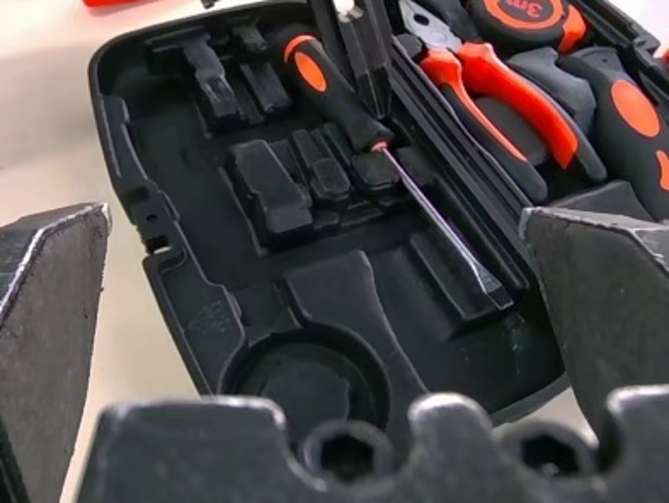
Q: 0.1 m — is the orange-and-black screwdriver at (324,96) closer than that to the camera? Answer yes or no.
A: No.
Q: Work out how far the spot at (244,120) is from the camera's viewpoint. A rough figure will do.
A: About 0.31 m.
Q: Seen from the camera, which is farther off, the spot at (504,317) or the spot at (111,80)?
A: The spot at (111,80) lies farther out.
